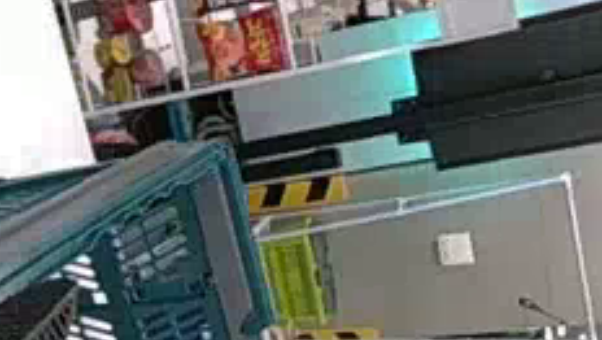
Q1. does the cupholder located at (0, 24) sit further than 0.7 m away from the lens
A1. I can't find the cupholder in this picture.

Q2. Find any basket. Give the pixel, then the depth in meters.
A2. (232, 255), 0.50 m

